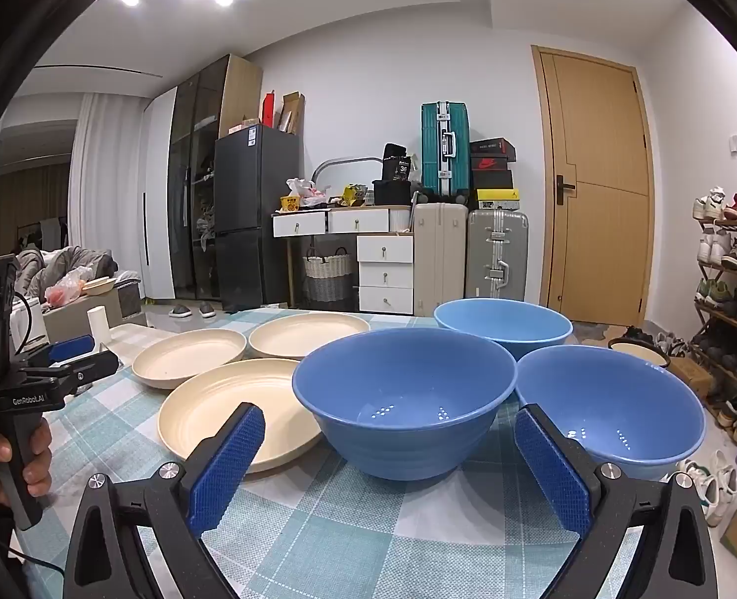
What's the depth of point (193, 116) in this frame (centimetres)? 250.9 cm
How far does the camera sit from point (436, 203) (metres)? 1.916 m
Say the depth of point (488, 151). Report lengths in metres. 1.851 m
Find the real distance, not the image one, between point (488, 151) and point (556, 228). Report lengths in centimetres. 87.1 cm
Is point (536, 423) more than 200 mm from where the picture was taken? no
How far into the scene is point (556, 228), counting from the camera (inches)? 82.8 in
